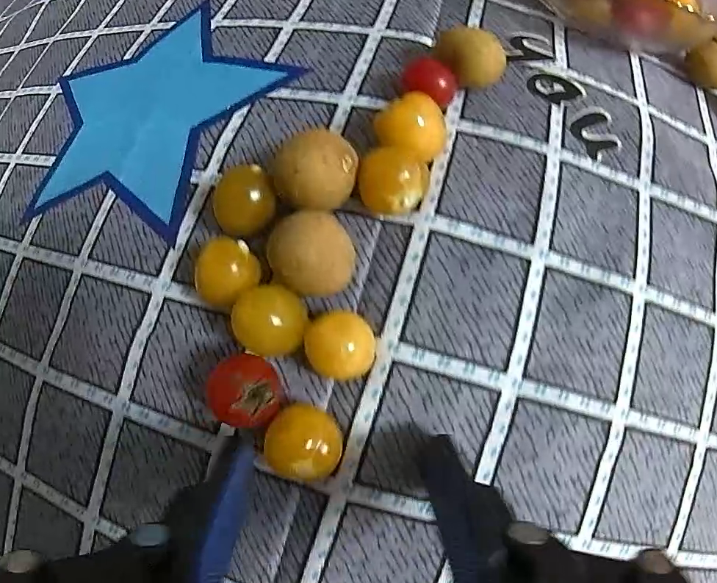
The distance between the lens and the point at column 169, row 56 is 179 mm.
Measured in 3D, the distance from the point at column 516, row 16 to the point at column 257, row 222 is 155 mm.
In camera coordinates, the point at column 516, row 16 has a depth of 174 mm.
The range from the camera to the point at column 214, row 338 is 139 mm.
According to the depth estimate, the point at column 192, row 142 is 162 mm from the camera.
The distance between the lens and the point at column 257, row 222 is 136 mm.
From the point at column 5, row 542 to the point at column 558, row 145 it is 268 mm.
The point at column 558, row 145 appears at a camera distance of 152 mm.
